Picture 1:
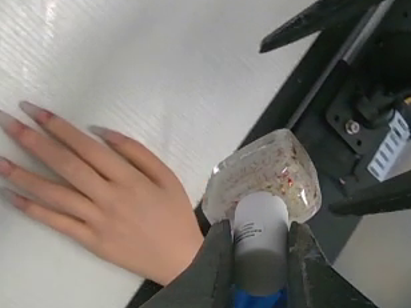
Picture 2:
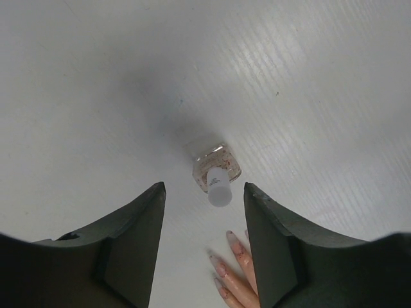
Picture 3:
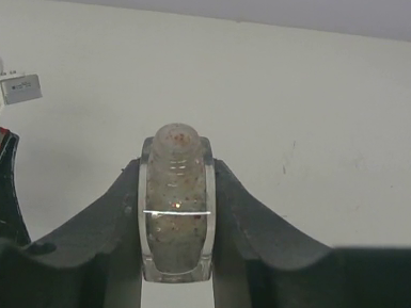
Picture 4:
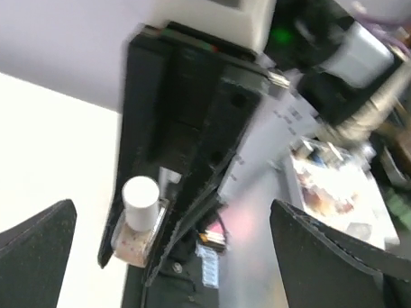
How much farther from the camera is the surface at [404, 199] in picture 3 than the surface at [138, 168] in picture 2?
348 millimeters.
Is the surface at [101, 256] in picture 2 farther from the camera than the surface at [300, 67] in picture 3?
No.
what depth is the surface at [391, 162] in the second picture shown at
221 millimeters.
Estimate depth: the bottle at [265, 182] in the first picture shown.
167 millimeters.
